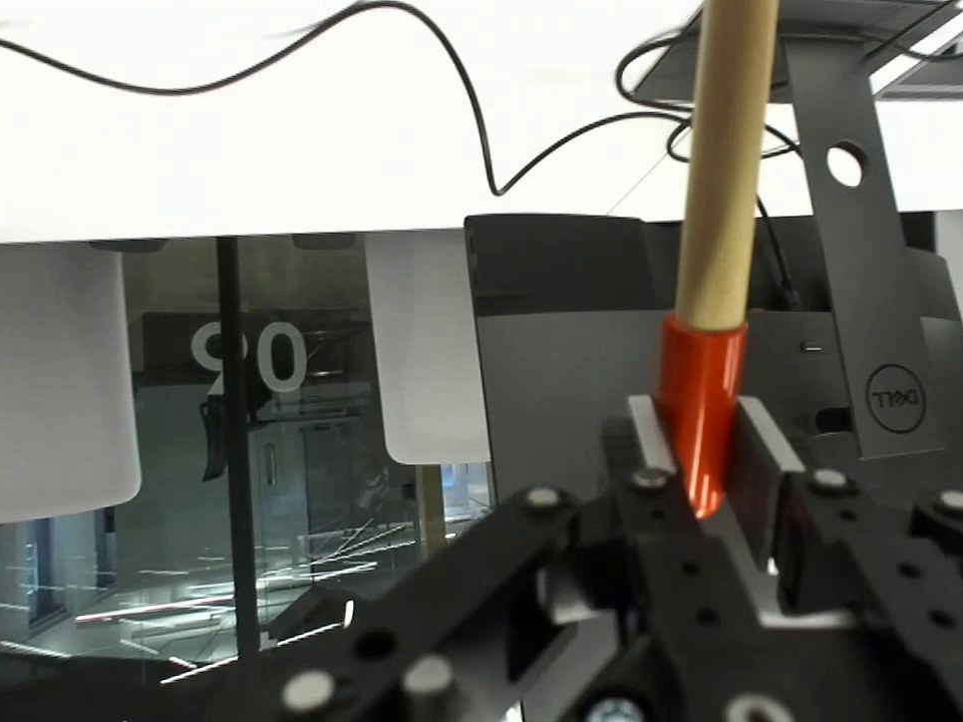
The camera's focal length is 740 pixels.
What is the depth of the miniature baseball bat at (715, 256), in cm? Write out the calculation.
Actual span ≈ 1.4 cm
Endpoints: (682, 252), (750, 261)
Span in pixels = √((750 - 682)² + (261 - 252)²) = 69 px
Distance = focal length × actual span / span in pixels = 740 × 1.4 / 69 = 15.0 cm
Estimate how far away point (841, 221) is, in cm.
59.9
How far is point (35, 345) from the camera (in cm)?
126.7
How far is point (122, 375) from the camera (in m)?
1.315
